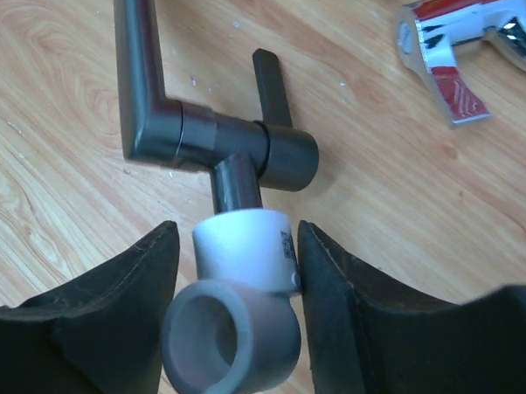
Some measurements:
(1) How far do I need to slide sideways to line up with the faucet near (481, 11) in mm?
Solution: right by 114 mm
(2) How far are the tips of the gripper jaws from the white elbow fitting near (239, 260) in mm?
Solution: roughly 28 mm
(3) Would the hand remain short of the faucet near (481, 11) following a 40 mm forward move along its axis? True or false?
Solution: true
